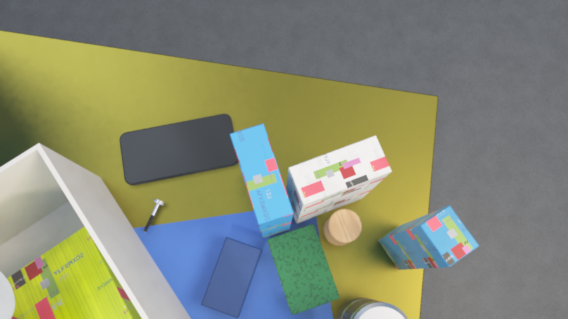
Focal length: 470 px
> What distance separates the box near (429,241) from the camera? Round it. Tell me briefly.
The box near (429,241) lies at roughly 0.44 m from the camera.
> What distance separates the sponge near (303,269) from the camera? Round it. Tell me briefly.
The sponge near (303,269) lies at roughly 0.58 m from the camera.
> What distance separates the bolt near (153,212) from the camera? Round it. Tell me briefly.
The bolt near (153,212) lies at roughly 0.62 m from the camera.
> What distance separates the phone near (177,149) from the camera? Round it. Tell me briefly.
The phone near (177,149) lies at roughly 0.64 m from the camera.
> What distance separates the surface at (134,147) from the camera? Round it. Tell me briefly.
The surface at (134,147) lies at roughly 0.64 m from the camera.
